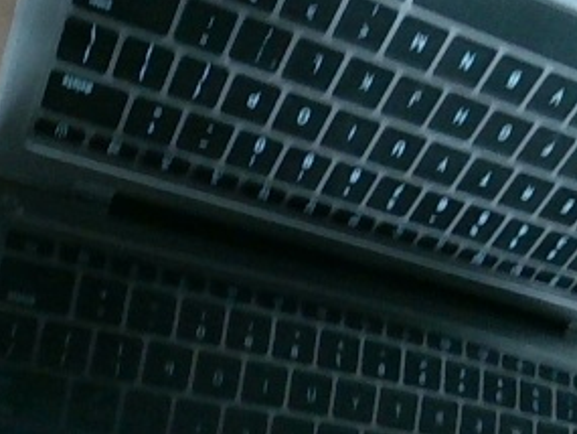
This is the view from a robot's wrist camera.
For this image, determine the depth of the laptop at (381, 167). I need it in millimeters. Just the number. -> 291
For this image, determine the depth of the point at (165, 161). I need it in millimeters. Just the number. -> 273
What's the range from the camera to the point at (288, 329)? I need it in millimeters. Just the number. -> 270
Compute the depth of the point at (541, 69) in camera coordinates. I need it in millimeters. Just the number. -> 279
How much extra distance from the camera does the point at (531, 291) have compared with the point at (337, 13)? I need it in millimeters. Just the number. -> 85
In this picture, how far from the camera is the point at (565, 110)? I need it in millimeters. Just the number. -> 290
What's the range from the camera to the point at (252, 317)? I need it in millimeters. Just the number. -> 266
